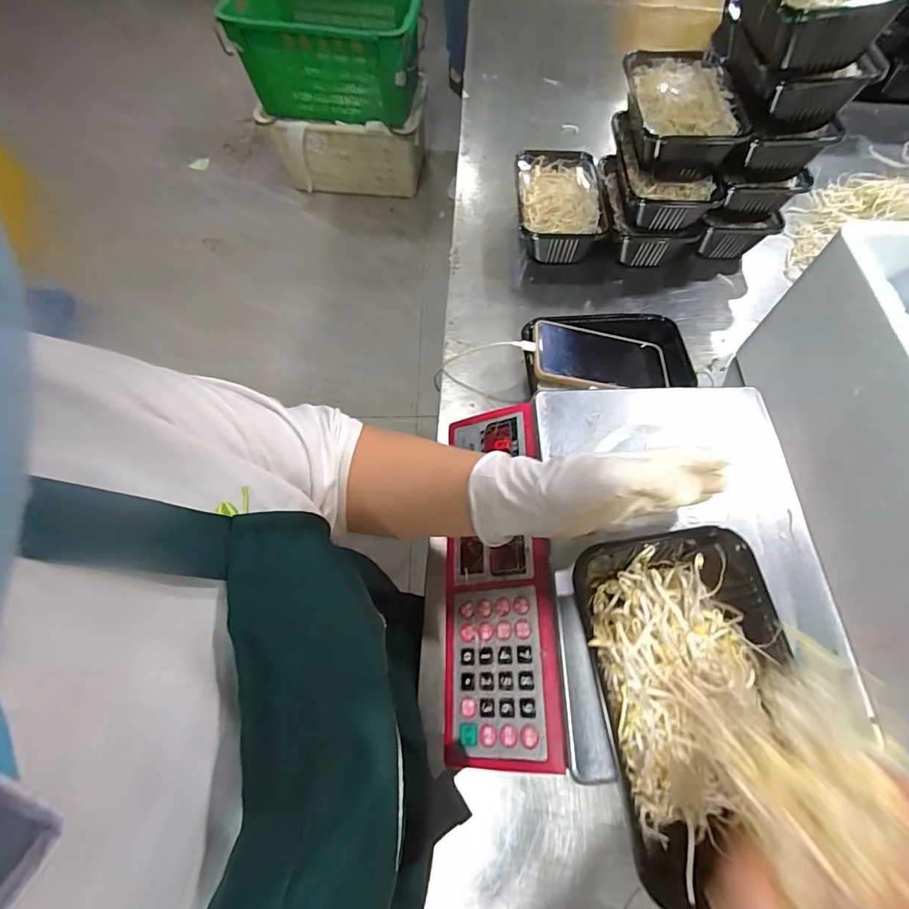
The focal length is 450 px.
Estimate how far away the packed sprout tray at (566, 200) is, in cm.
65.8
